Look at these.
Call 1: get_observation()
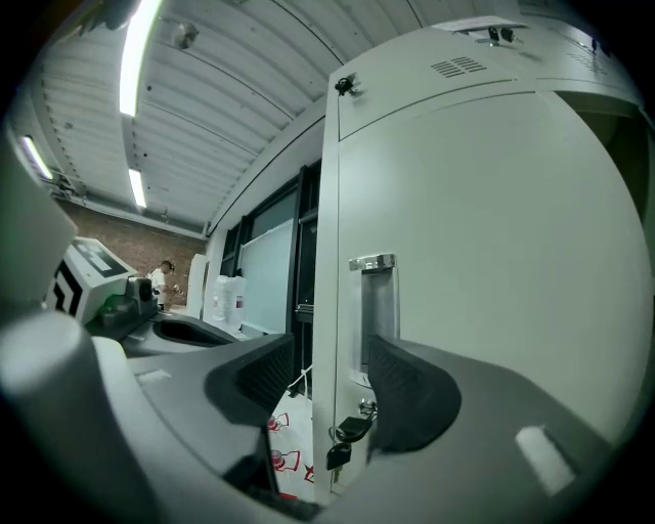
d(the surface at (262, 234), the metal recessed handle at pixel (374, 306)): 2.21m
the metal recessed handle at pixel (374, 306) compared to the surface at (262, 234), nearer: the metal recessed handle at pixel (374, 306)
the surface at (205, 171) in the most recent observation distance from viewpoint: 1.76m
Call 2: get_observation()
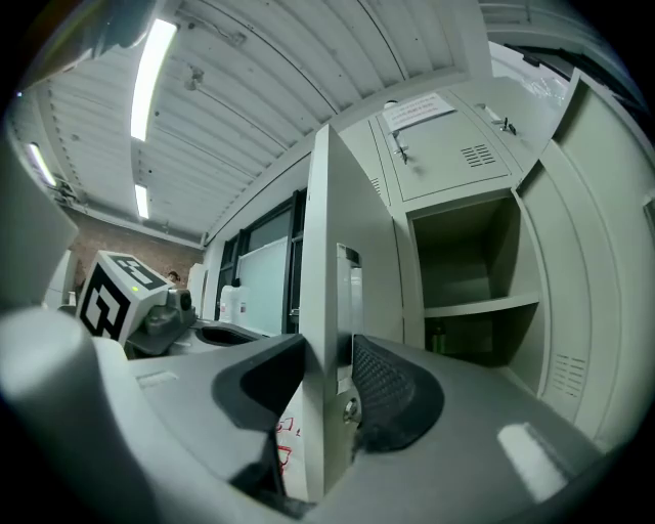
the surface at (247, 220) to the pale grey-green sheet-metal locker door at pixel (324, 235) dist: 3.00m
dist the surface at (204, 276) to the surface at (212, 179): 2.20m
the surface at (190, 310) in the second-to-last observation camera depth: 2.40m
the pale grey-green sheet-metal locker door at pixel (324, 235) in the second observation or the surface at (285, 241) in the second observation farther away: the surface at (285, 241) in the second observation
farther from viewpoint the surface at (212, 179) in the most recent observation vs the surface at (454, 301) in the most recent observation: the surface at (212, 179) in the most recent observation
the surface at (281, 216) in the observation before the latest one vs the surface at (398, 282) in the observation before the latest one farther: the surface at (281, 216) in the observation before the latest one
